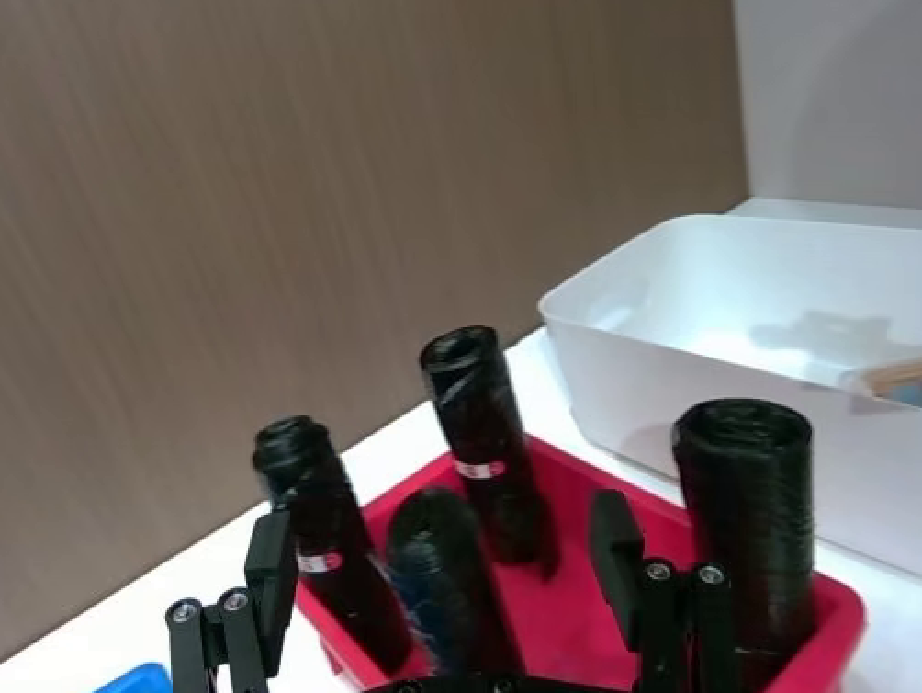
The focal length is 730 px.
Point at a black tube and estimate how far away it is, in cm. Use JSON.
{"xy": [438, 572], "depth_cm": 25.8}
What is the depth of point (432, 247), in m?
0.655
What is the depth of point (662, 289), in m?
0.601
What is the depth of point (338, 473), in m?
0.370
